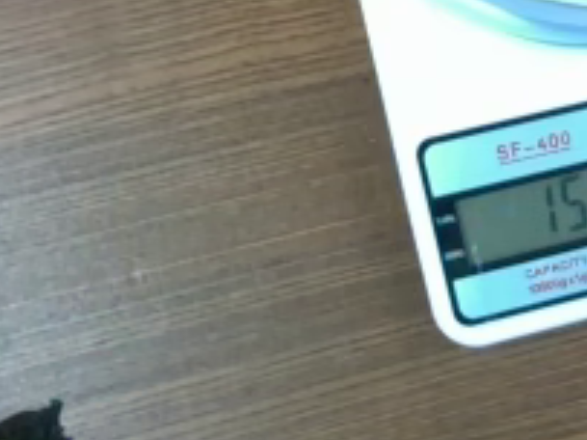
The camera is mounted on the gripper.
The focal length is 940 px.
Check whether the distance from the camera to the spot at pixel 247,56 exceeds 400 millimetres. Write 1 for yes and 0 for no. 0
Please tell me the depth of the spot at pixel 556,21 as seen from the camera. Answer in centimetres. 24.4 centimetres
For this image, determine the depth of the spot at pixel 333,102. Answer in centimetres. 30.0 centimetres
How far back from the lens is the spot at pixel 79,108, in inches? 12.4 inches
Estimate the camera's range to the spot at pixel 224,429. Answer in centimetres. 29.7 centimetres
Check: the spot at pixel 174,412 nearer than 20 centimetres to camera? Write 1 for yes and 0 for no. 0
